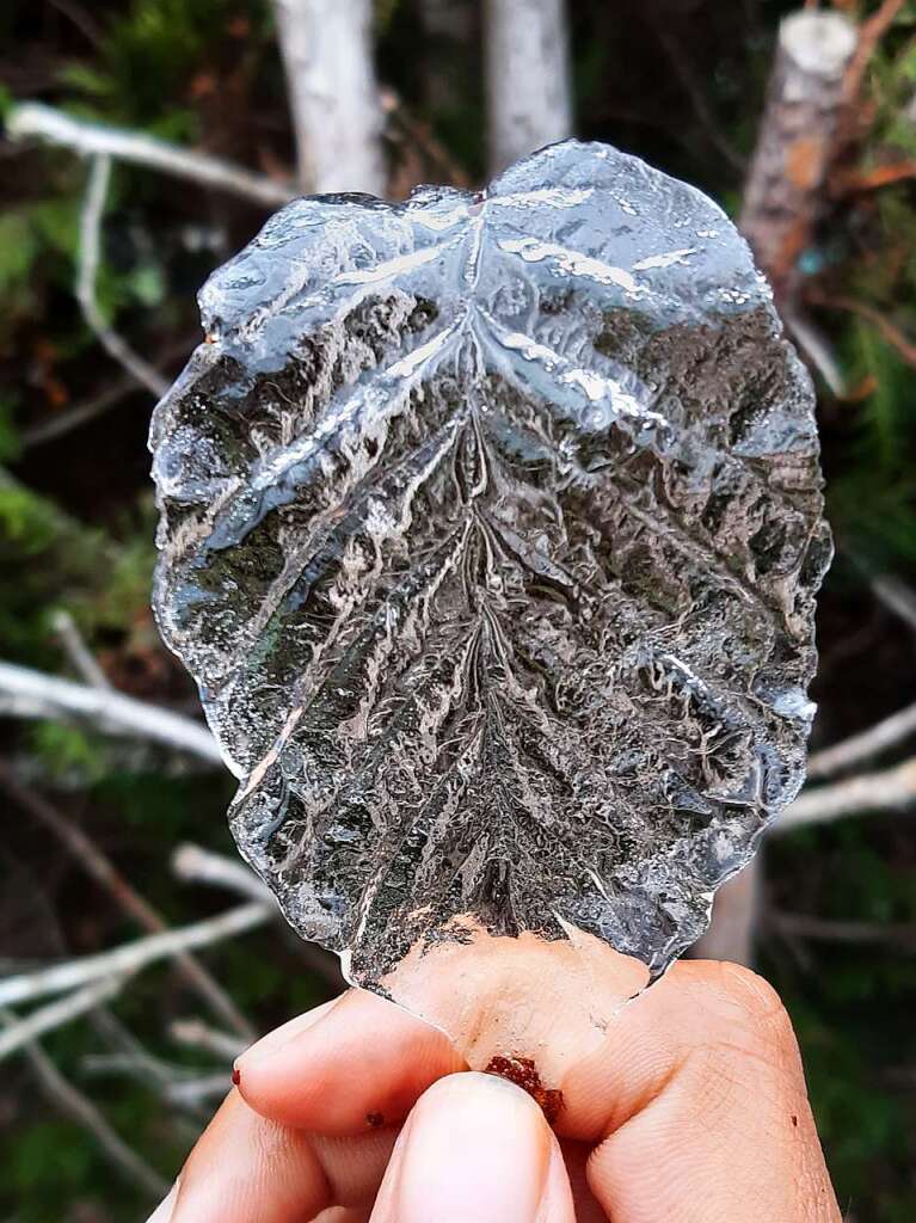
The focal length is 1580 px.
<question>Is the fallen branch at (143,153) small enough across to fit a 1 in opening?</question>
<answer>Yep.</answer>
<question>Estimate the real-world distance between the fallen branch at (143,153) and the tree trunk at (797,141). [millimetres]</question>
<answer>Approximately 311 mm.</answer>
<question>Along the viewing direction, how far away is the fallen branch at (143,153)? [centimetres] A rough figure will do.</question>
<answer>Approximately 77 cm.</answer>
